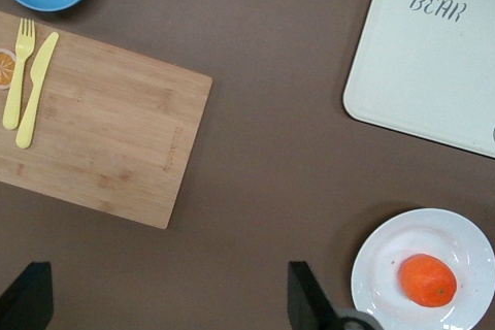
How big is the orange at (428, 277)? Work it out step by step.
True size ~ 7.2 cm
Opposite edges: (416, 302), (438, 259)
Size in the image = sqrt((438 - 416)**2 + (302 - 259)**2) = 48 px
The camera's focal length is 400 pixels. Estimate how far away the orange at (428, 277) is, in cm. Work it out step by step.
Depth = focal length * true size / size in the image = 400 * 7.2 / 48 = 60.0 cm
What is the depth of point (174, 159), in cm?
58.9
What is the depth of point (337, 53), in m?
0.594
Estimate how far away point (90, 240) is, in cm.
60.6
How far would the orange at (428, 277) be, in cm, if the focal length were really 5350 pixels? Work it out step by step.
Depth = focal length * true size / size in the image = 5350 * 7.2 / 48 = 802.5 cm
